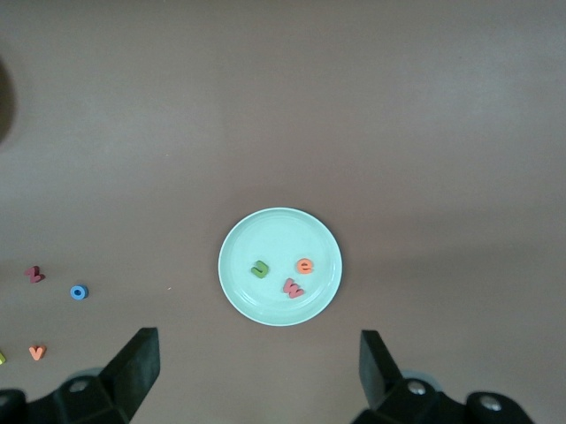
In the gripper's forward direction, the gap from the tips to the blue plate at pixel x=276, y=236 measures thirty-nine centimetres.
